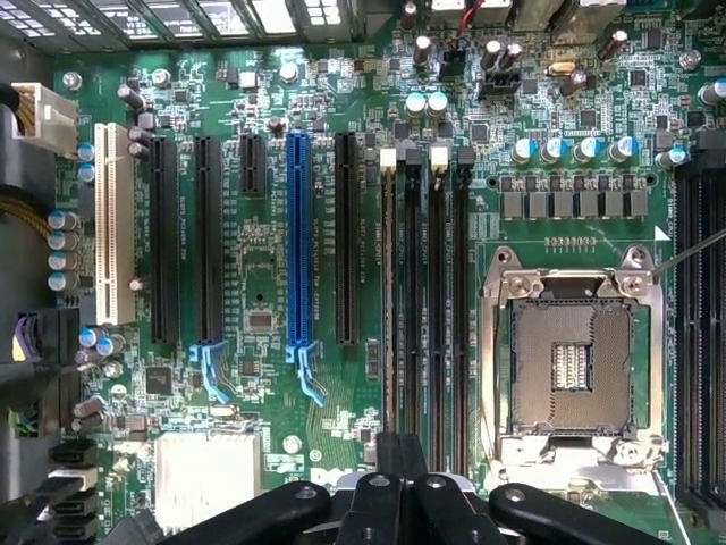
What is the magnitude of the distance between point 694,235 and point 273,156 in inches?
7.22

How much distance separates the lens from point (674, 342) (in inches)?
7.45

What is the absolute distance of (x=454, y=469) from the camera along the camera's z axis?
0.632 feet

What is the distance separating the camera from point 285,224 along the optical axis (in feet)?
0.656

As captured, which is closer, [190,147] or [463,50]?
[463,50]

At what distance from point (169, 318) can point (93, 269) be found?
0.150 ft

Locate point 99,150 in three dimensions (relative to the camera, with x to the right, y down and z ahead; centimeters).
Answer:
(-11.2, -5.4, 18.8)

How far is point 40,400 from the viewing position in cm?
18.0

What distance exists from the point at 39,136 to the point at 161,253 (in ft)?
0.218

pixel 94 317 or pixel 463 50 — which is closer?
pixel 463 50

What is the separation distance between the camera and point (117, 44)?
0.197 meters

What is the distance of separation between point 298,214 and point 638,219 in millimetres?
145

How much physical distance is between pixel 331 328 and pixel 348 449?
5.4 cm

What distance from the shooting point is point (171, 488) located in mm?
193

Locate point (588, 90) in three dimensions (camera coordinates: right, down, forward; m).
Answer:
(0.097, -0.081, 0.191)

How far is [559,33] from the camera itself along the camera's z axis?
0.601ft

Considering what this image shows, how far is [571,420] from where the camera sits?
7.51 inches

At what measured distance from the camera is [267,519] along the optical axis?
8.3 cm

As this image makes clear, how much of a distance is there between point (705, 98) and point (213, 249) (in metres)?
0.219

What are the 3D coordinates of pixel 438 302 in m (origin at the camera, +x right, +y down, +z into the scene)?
(0.033, 0.011, 0.193)
